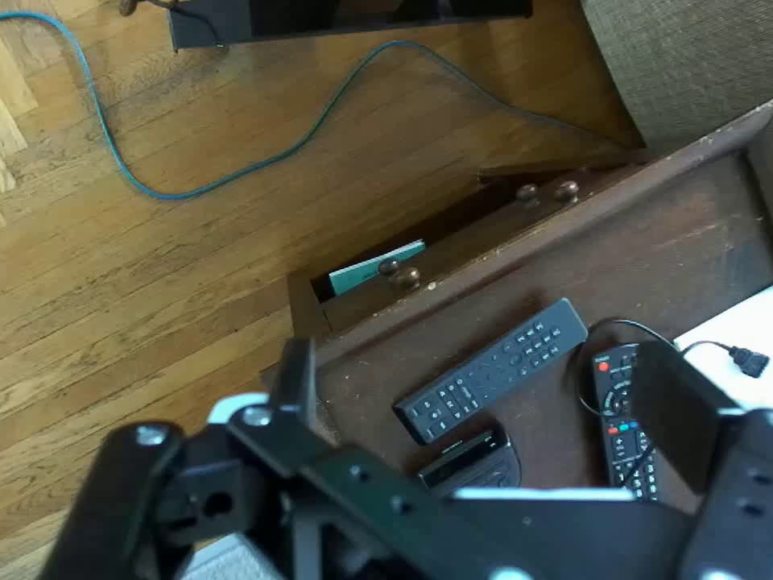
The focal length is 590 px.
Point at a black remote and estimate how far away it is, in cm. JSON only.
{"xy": [502, 367], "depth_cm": 51.8}
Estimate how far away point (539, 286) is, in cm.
53.4
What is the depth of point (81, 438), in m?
1.19
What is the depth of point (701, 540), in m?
0.07
